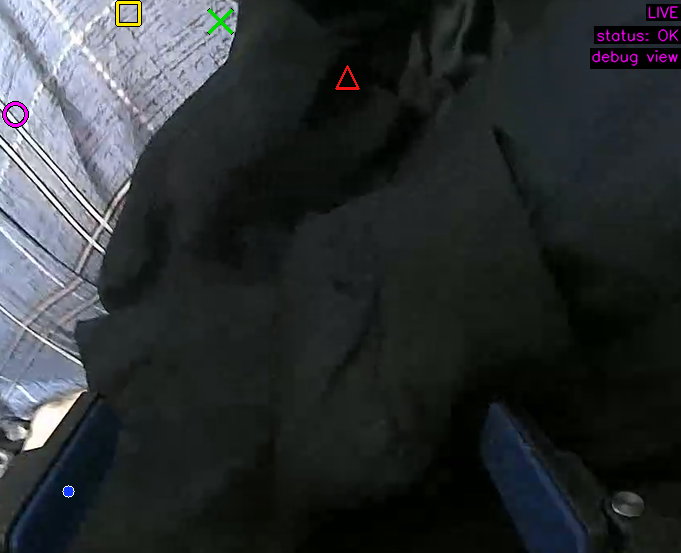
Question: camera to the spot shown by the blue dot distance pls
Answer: About 84 mm.

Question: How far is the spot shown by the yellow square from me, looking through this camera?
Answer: The depth is 197 mm.

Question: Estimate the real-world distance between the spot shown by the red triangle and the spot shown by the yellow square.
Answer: It's about 111 mm.

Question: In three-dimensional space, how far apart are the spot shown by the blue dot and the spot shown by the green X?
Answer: I get 201 mm.

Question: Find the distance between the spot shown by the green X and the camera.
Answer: Estimated at 204 mm.

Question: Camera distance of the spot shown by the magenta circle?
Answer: Looks like 216 mm.

